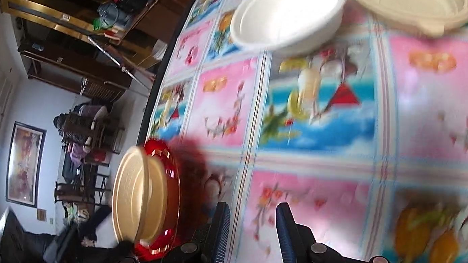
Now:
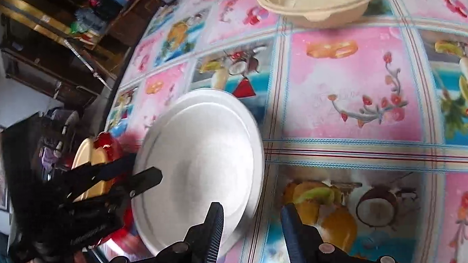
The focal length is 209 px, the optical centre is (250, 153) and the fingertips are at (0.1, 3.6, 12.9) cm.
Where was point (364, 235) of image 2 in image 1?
[462, 255]
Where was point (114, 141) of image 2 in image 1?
[168, 147]
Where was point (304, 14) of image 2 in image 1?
[419, 22]
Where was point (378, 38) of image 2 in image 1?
out of view
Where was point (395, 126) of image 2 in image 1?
out of view
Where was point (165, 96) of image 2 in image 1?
[233, 95]
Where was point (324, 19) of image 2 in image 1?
[438, 30]
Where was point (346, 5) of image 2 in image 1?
[454, 18]
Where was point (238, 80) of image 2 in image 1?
[336, 84]
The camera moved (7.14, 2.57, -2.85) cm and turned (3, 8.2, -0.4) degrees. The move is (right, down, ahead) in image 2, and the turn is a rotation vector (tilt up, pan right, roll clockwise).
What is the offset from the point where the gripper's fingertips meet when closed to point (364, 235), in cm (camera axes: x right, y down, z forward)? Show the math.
In image 1: (462, 255)
Lens distortion: too large to triangulate
Estimated depth ≈ 13.0 cm
Right of the camera ≈ 8.5 cm
Down from the camera ≈ 6.1 cm
Offset = (right, down, depth) - fingertips = (8.5, 6.1, 13.0) - (0.1, 3.6, 12.9) = (8.4, 2.5, 0.1) cm
Would the fingertips close on that exact spot? no
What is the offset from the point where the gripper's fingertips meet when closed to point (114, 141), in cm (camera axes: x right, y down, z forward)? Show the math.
In image 1: (168, 147)
Lens distortion: too large to triangulate
Estimated depth ≈ 27.3 cm
Right of the camera ≈ -21.1 cm
Down from the camera ≈ -1.9 cm
Offset = (right, down, depth) - fingertips = (-21.1, -1.9, 27.3) - (0.1, 3.6, 12.9) = (-21.2, -5.5, 14.4) cm
Would the fingertips close on that exact spot? no
